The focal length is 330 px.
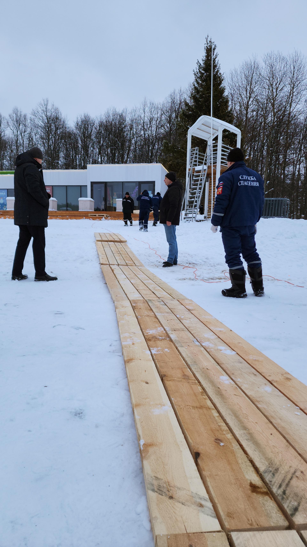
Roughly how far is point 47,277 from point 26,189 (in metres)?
1.10

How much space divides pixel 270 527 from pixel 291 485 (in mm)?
174

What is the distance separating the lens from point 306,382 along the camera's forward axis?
69.9 inches

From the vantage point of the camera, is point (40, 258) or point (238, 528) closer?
point (238, 528)

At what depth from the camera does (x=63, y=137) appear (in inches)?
1384

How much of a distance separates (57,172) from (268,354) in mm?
24989

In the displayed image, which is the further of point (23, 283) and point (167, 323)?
point (23, 283)

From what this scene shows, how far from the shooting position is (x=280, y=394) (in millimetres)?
1557

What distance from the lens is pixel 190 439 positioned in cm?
119

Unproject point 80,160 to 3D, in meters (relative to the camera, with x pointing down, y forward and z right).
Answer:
(-12.22, 35.28, -7.93)

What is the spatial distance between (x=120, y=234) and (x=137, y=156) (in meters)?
25.8

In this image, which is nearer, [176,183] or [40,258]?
[40,258]

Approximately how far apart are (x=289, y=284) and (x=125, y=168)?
19889 mm

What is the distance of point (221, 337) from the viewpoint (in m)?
2.33

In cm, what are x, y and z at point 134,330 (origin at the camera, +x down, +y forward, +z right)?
(42, 241, -14)

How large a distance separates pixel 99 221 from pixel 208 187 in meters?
5.42

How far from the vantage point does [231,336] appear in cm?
237

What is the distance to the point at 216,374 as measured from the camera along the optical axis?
1.74m

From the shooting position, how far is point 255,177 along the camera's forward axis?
146 inches

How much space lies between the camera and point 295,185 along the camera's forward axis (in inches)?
981

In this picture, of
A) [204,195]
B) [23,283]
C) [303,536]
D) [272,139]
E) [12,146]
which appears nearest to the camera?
[303,536]

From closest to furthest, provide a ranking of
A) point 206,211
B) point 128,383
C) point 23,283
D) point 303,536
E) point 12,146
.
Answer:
point 303,536 < point 128,383 < point 23,283 < point 206,211 < point 12,146

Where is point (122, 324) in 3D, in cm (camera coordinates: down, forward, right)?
(39, 253, -24)
